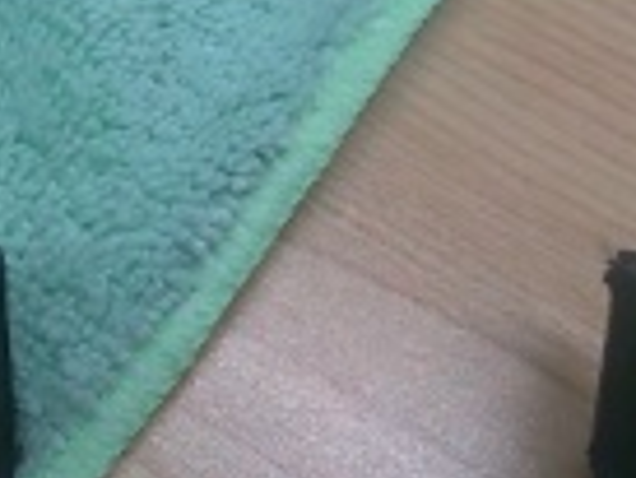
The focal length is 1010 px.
Distance between the spot at pixel (276,67) and the spot at pixel (169,141) please
(Unit: millimetres) approximately 17 millimetres
Distance between the spot at pixel (536,429) and the spot at pixel (475,313) please
(Unit: millimetres) approximately 14 millimetres
Distance between the spot at pixel (318,303) and the spot at pixel (359,53) please
(Unit: millimetres) approximately 34 millimetres
So how far away from us is the spot at pixel (169,141) in this picture (millimetres)? approximately 120 millimetres
How far is the spot at pixel (359,53) from where the picture was taken (millimetres)? approximately 128 millimetres
Report the depth value at the spot at pixel (276,67). (Unit: millimetres) approximately 126 millimetres
What's the depth to the spot at pixel (318,303) (millimetres)? approximately 113 millimetres
